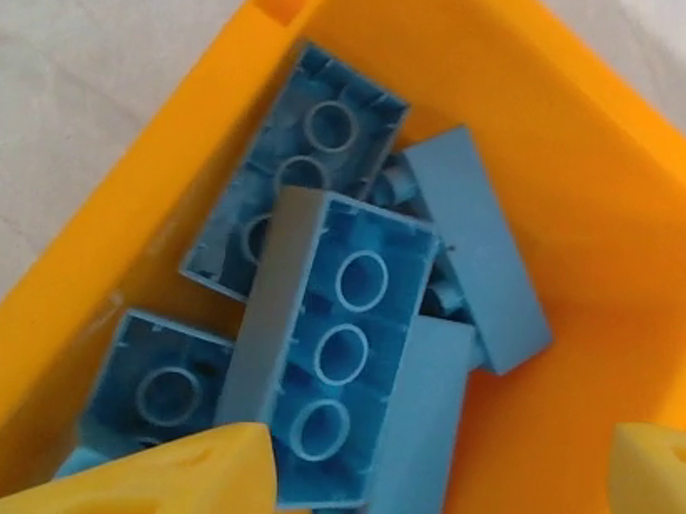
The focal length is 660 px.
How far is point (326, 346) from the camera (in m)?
0.145
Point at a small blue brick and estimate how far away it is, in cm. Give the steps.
Location: (436, 182)
Opposite edges: (413, 147), (506, 371)
Apparent span = √((506 - 413)² + (371 - 147)²) = 243 px
Real span ≈ 6.2 cm
Distance = focal length · real span / apparent span = 660 · 6.2 / 243 = 16.8 cm
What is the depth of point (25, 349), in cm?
8.9
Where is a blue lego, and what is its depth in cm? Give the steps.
Location: (339, 282)
Opposite edges: (241, 330), (395, 375)
Apparent span = √((395 - 241)² + (375 - 330)²) = 160 px
Real span ≈ 3.6 cm
Distance = focal length · real span / apparent span = 660 · 3.6 / 160 = 14.8 cm
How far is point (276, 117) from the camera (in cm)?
15.7
